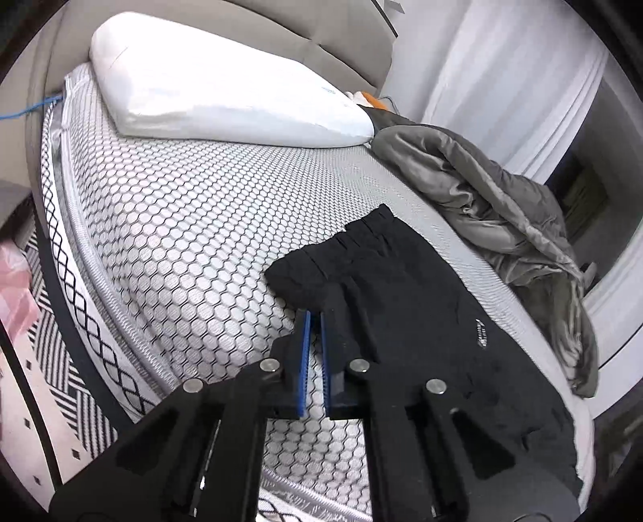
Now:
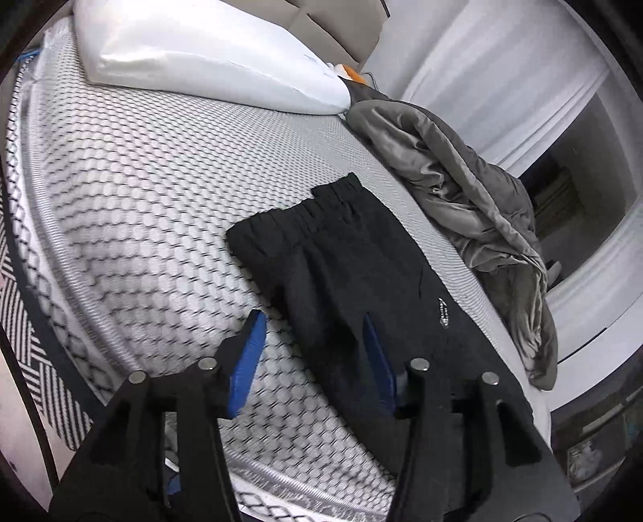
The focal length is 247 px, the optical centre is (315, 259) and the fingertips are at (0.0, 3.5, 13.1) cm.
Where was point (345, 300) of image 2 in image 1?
[380, 328]
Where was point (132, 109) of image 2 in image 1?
[166, 160]
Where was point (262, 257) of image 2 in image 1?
[299, 291]
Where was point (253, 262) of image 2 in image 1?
[289, 295]
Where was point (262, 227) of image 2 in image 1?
[298, 263]
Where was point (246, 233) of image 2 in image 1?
[283, 269]
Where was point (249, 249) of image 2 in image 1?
[285, 283]
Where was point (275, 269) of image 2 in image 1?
[311, 300]
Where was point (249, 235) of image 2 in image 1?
[286, 270]
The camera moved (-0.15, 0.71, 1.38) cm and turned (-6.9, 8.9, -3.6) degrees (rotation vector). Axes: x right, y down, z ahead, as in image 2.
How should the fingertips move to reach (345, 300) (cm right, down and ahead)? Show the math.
Match in image 1: (380, 328)
Lens distortion: small
Without the rotation = (380, 328) rotated by (6.9, -8.9, 3.6) degrees = (336, 298)
Parallax in x = 336 − 345 = -9 px, too small to triangulate
Estimated depth ≈ 17.6 cm
Right of the camera = (x − centre x) × depth ÷ focal length = (345 − 315) × 17.6 ÷ 247 = 2.1 cm
Down from the camera = (y − centre y) × depth ÷ focal length = (300 − 259) × 17.6 ÷ 247 = 2.9 cm
From the fingertips = (right, down, depth) − fingertips = (2.1, 2.9, 17.6) − (0.0, 3.5, 13.1) = (2.1, -0.6, 4.5) cm
Between the fingers? no
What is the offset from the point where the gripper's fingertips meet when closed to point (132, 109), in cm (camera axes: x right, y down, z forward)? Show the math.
Match in image 1: (166, 160)
Lens distortion: too large to triangulate
Estimated depth ≈ 15.5 cm
Right of the camera ≈ -17.9 cm
Down from the camera ≈ -14.7 cm
From the fingertips = (right, down, depth) − fingertips = (-17.9, -14.7, 15.5) − (0.0, 3.5, 13.1) = (-17.9, -18.2, 2.4) cm
Between the fingers? no
